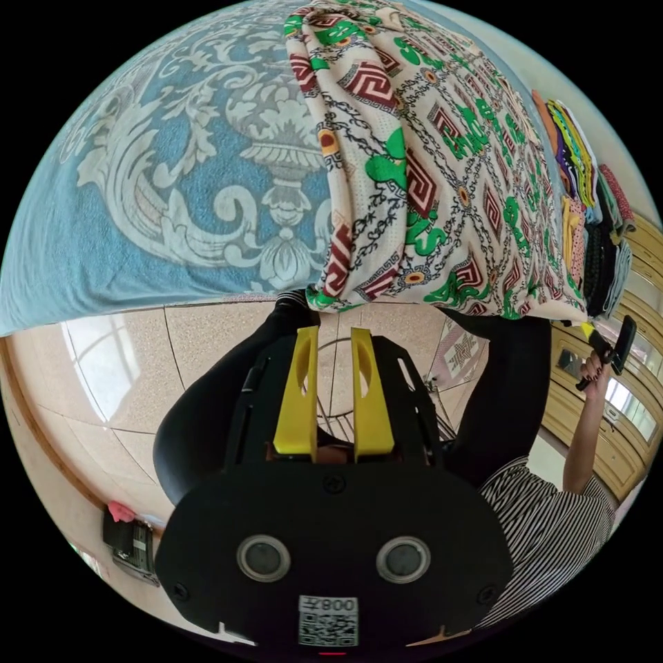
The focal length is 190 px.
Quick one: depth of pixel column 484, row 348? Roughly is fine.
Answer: The range from the camera to pixel column 484, row 348 is 54 in.
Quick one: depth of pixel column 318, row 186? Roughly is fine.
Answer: The range from the camera to pixel column 318, row 186 is 3 in.
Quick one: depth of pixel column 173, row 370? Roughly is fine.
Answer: The range from the camera to pixel column 173, row 370 is 26 in.
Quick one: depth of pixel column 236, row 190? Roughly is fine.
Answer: The range from the camera to pixel column 236, row 190 is 3 in.
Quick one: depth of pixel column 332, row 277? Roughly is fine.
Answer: The range from the camera to pixel column 332, row 277 is 5 in.
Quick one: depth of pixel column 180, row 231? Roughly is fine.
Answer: The range from the camera to pixel column 180, row 231 is 3 in.
